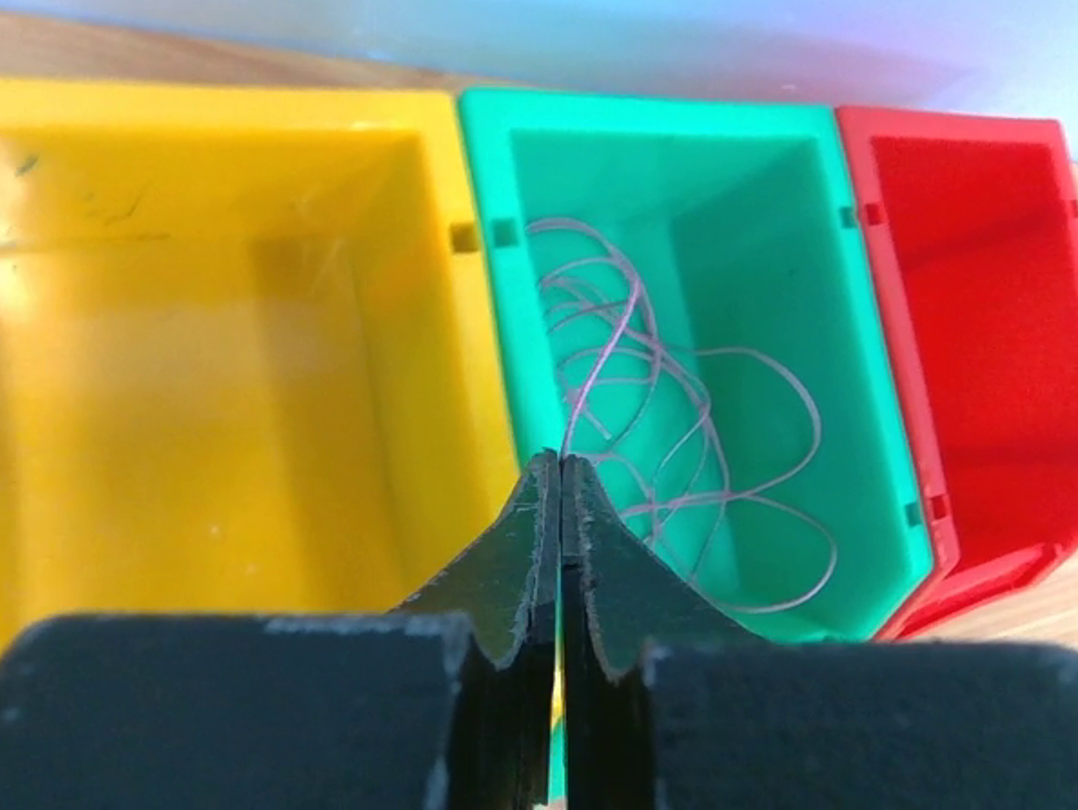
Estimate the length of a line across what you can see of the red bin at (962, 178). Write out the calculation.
Actual size ≈ 18.2 cm
Edge pixels: (975, 117), (1014, 589)
Size in pixels = √((1014 − 975)² + (589 − 117)²) = 474 px
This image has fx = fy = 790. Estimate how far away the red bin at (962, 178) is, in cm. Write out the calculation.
Distance = focal length × actual size / size in pixels = 790 × 18.2 / 474 = 30.3 cm
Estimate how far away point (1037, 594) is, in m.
0.369
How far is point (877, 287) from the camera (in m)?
0.233
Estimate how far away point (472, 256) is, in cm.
17.6
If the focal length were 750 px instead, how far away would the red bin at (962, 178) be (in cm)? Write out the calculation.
Distance = focal length × actual size / size in pixels = 750 × 18.2 / 474 = 28.8 cm
